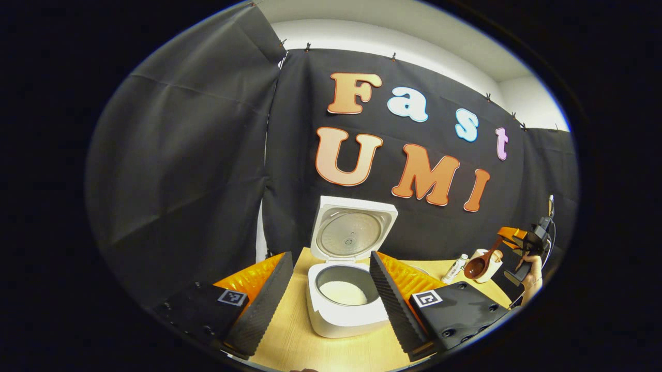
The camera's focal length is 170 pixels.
Q1. What's the range from the camera to the point at (406, 285)?
A) 8.4cm
B) 5.4cm
C) 13.0cm
A1. A

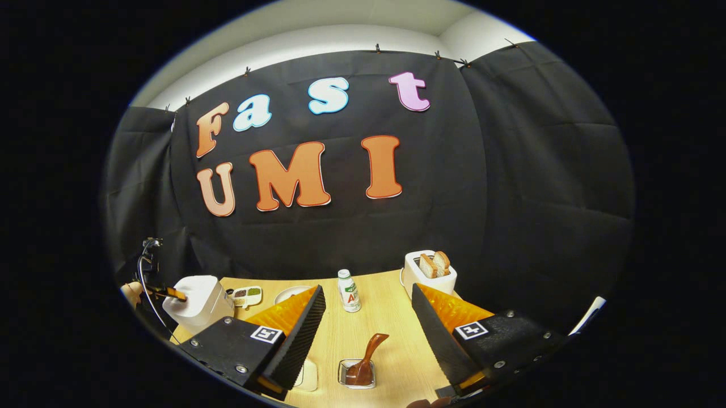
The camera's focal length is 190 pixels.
Q2. What's the range from the camera to the small tray at (246, 293)?
A) 114.5cm
B) 58.8cm
A2. B

